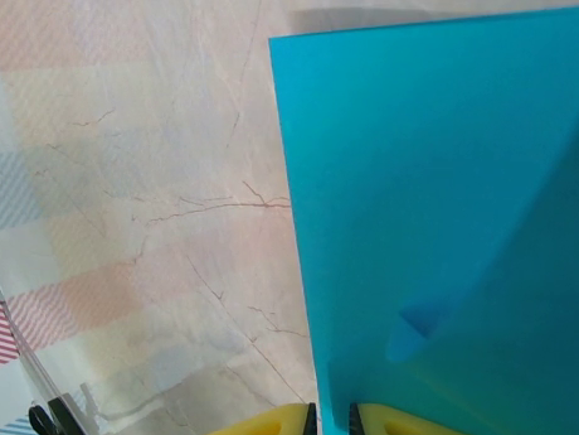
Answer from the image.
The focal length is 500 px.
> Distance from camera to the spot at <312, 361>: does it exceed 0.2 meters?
No
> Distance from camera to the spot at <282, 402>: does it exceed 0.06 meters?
Yes
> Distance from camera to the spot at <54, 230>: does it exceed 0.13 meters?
Yes
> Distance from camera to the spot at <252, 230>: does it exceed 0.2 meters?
No
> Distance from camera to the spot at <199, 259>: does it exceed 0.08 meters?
Yes
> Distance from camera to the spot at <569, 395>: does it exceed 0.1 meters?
No
